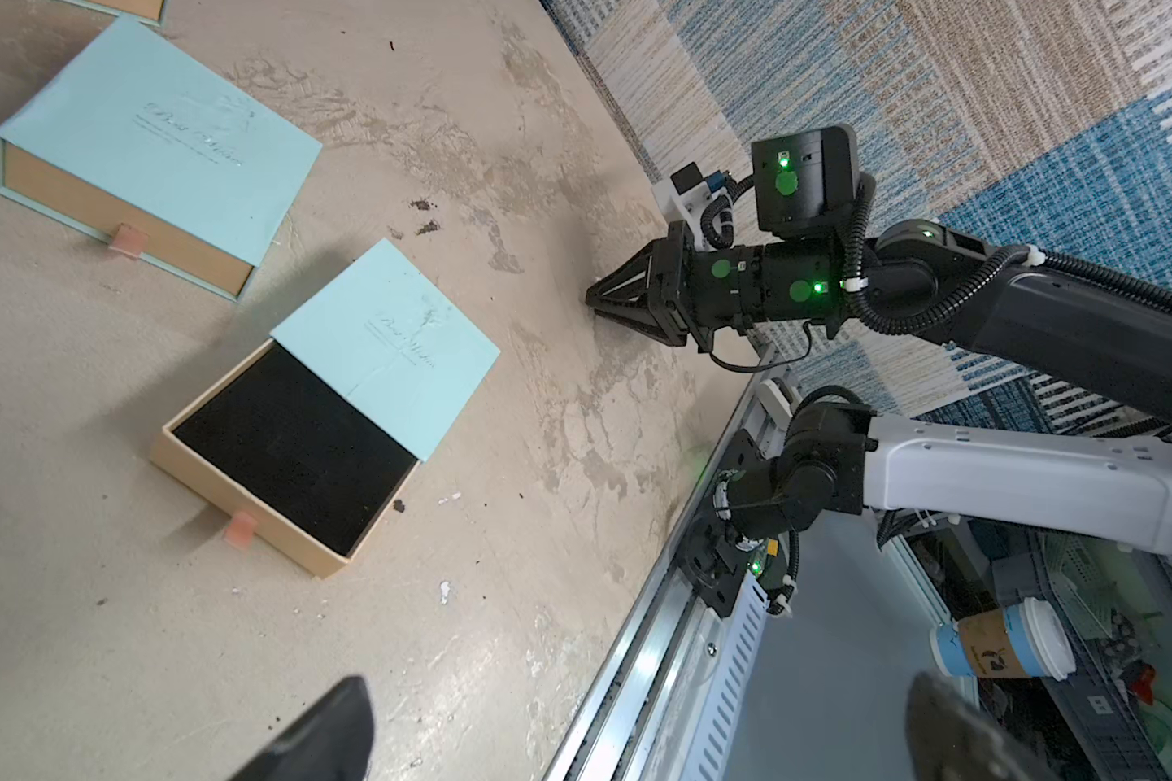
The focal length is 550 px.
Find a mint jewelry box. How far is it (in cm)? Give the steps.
Pixel: (140, 150)
Opposite edges: (105, 240), (199, 63)
Span in pixels = sqrt((199 - 105)**2 + (240 - 63)**2) = 200 px
Physical span ~ 9.3 cm
Distance = focal length * physical span / span in pixels = 550 * 9.3 / 200 = 25.6 cm
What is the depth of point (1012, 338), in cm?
34.3
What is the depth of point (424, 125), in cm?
42.1
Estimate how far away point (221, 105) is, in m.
0.27
